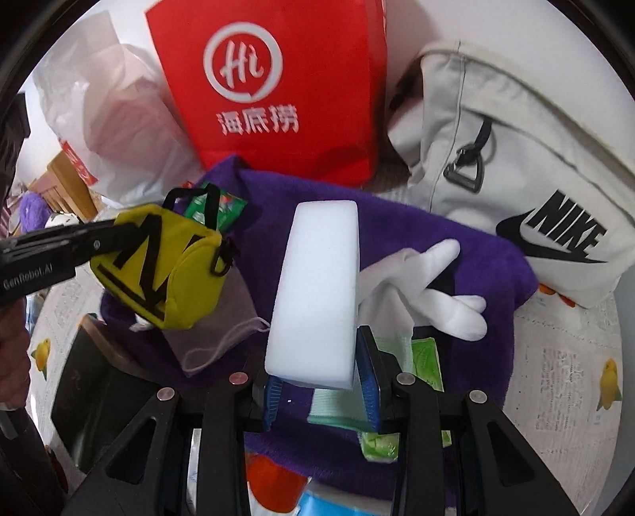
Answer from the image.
### Planning a pinch grasp: is the white foam block located at (x=314, y=321) narrower than the 5.3 cm finger gap? True or false?
True

### nearer the camera? the yellow pouch located at (x=139, y=273) or the white foam block located at (x=314, y=321)
The white foam block

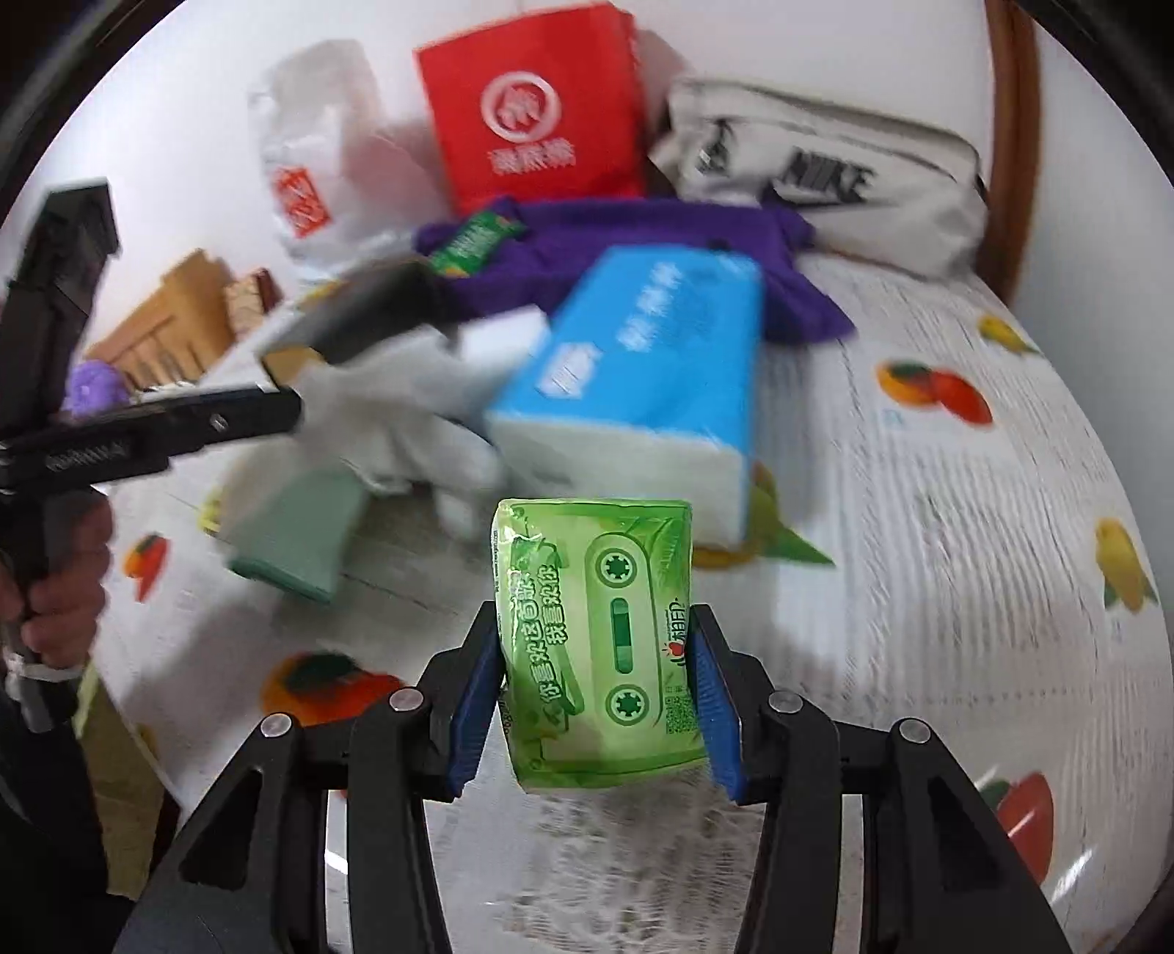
### Planning a pinch grasp: is the green tissue pack located at (x=588, y=577) narrower than the 6 cm finger gap? True or false?
True

### nearer the camera? the purple towel located at (x=768, y=230) or the green tissue pack located at (x=588, y=577)
The green tissue pack

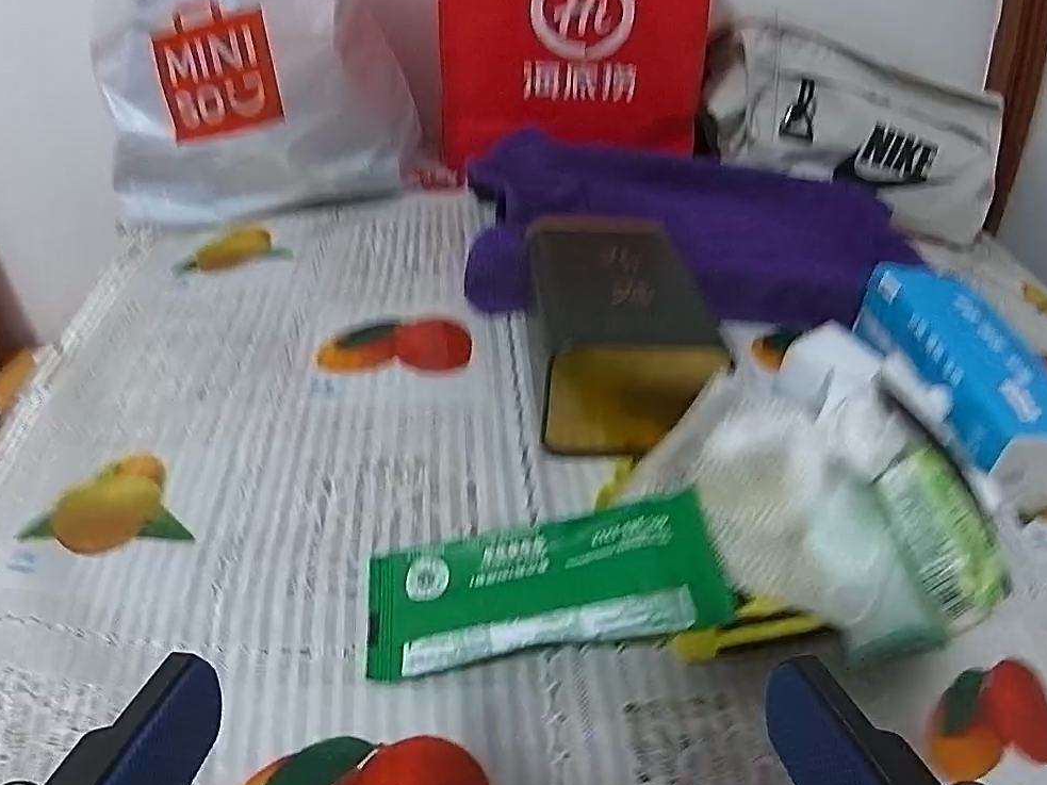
### nearer the camera? the white Miniso bag located at (x=248, y=81) or the blue tissue pack located at (x=1017, y=427)
The blue tissue pack

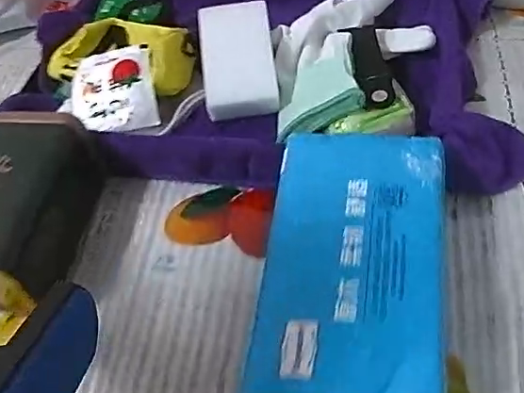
### nearer the camera? the blue tissue pack located at (x=349, y=331) or the yellow pouch located at (x=171, y=50)
The blue tissue pack

